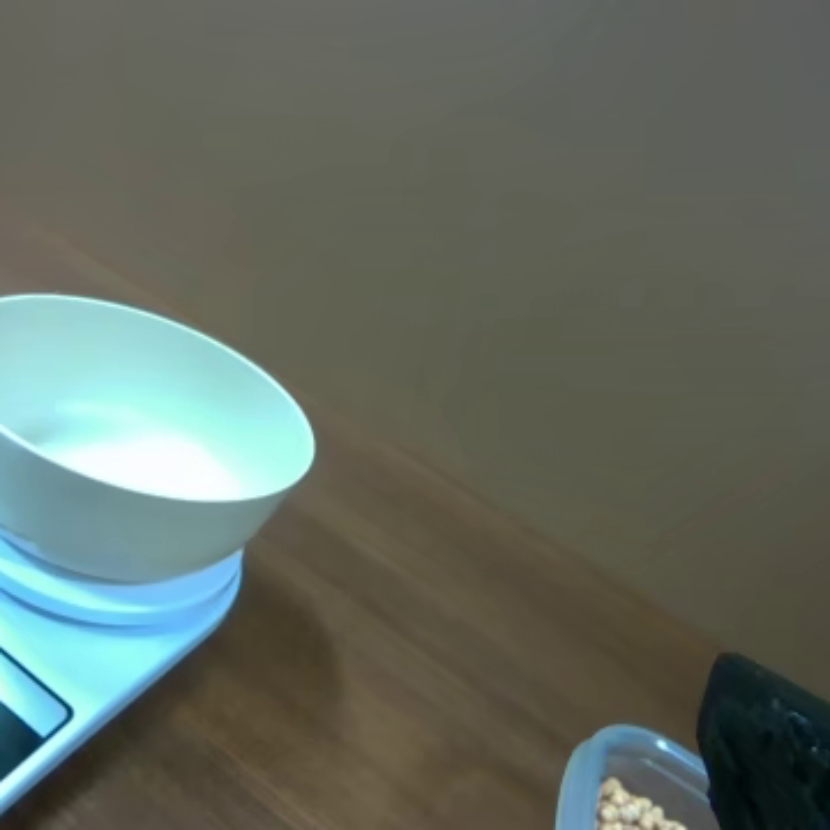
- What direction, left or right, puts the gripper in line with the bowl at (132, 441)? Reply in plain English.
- To reach the bowl at (132, 441), the hand has to go left.
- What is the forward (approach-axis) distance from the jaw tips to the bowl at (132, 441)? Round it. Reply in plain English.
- Looking down the gripper's axis, the fingertips are behind the bowl at (132, 441) by 28 cm.
